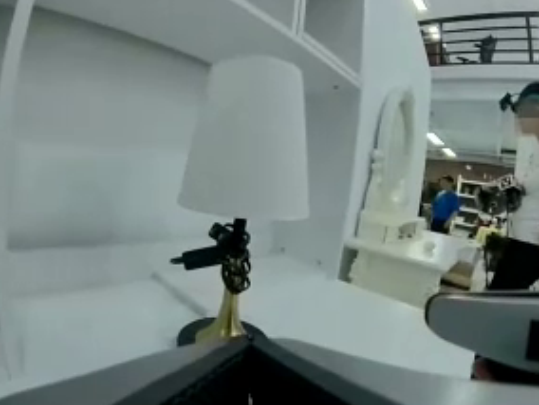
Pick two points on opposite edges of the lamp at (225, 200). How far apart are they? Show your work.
True size ~ 14.7 cm
Endpoints: (179, 196), (307, 207)
Size in pixels = sqrt((307 - 179)**2 + (207 - 196)**2) = 128 px
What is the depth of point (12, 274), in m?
0.408
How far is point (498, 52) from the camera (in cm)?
319.7
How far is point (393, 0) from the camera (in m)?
1.398
